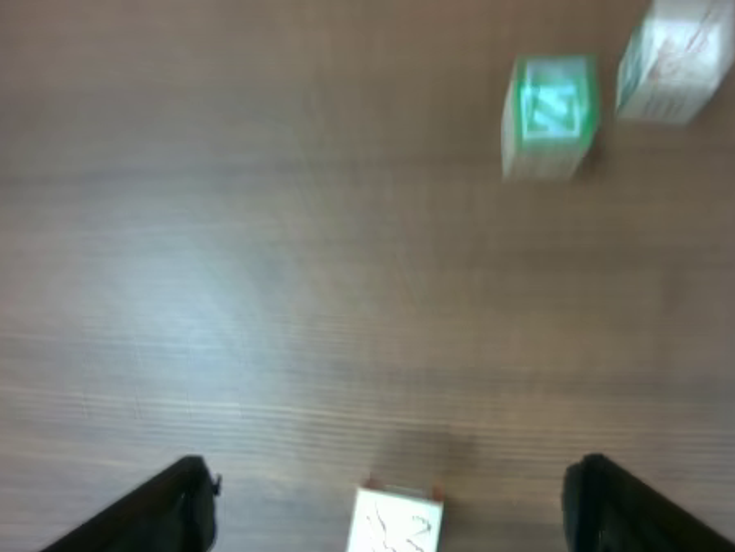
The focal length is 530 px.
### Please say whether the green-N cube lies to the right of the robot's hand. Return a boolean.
True

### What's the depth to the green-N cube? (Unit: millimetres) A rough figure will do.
Around 206 mm

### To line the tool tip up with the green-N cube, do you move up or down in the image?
Up

